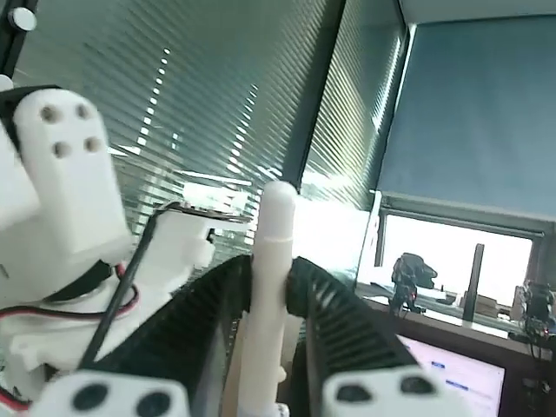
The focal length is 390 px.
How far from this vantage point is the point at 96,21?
2.284 ft

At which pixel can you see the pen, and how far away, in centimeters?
[270, 260], 12.9 centimeters

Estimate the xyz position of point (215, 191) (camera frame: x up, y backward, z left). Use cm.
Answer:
(3.2, -101.7, 15.1)

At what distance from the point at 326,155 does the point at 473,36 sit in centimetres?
118.7

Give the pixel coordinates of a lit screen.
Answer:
[451,373]

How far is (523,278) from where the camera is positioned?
182.8 centimetres

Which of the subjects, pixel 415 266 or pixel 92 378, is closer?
pixel 92 378

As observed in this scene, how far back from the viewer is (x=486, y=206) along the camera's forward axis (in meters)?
1.834

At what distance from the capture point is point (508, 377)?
3.572 feet

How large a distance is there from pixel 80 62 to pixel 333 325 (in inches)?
28.75

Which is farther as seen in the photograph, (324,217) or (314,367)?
(324,217)

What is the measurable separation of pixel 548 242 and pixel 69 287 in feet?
7.020

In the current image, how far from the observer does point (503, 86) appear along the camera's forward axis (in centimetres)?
190.9

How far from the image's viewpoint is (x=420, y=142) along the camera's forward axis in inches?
79.86

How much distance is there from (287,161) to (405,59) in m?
1.248

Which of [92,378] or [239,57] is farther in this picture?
[239,57]

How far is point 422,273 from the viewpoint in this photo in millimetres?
1090

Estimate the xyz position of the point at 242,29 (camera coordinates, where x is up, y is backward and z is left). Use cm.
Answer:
(44.9, -101.5, 7.8)

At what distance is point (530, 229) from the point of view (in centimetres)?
184.6
